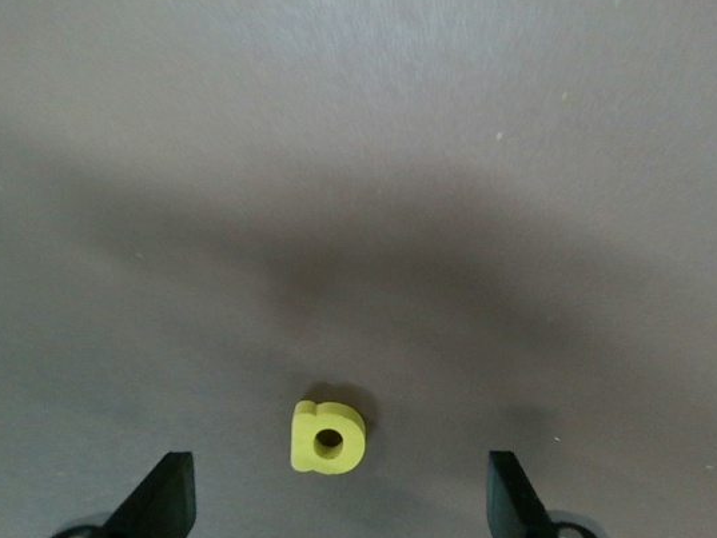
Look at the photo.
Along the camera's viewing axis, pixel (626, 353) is 16.5 centimetres out.
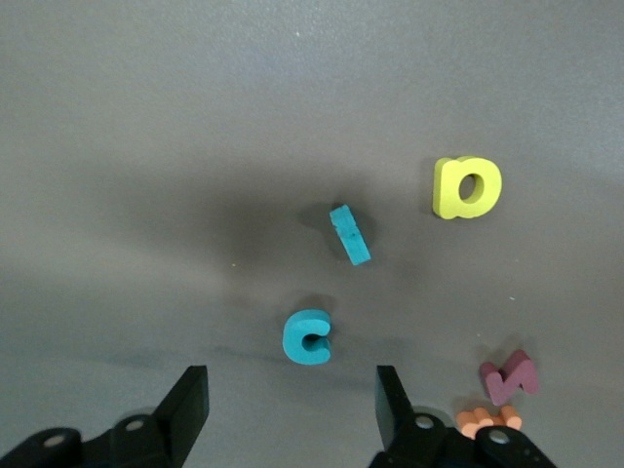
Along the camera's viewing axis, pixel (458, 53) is 13.6 centimetres out.
